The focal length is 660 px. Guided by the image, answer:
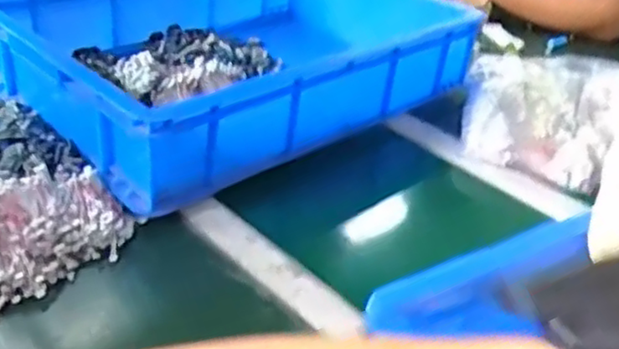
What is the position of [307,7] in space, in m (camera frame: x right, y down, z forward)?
(-0.003, -0.320, 1.259)

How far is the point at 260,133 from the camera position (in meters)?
0.714

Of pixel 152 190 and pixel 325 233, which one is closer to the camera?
pixel 152 190

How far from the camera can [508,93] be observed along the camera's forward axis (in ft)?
2.943

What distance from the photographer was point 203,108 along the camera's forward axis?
631mm

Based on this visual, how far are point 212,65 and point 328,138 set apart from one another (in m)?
0.168

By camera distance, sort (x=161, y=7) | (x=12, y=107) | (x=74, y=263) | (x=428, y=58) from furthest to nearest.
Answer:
(x=161, y=7), (x=428, y=58), (x=12, y=107), (x=74, y=263)

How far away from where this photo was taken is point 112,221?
0.627m

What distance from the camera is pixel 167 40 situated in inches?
40.64

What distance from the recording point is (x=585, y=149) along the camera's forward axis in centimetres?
83.3

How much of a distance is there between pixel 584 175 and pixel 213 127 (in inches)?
18.26

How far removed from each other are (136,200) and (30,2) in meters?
0.374

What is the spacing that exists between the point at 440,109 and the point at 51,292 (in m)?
0.659

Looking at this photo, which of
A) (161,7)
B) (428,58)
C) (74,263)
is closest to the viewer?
(74,263)

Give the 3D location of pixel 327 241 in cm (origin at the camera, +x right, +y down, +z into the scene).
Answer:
(2.2, 8.1, 80.8)

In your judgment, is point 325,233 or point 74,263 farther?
point 325,233

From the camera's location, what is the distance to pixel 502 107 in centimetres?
86.5

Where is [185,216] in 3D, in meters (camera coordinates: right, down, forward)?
(-0.125, 0.042, 0.663)

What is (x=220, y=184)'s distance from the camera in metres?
0.715

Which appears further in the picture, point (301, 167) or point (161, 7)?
point (161, 7)

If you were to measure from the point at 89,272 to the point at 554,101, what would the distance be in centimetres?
64.4

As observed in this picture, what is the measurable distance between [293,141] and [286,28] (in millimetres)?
573

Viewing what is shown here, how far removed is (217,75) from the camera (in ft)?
2.640
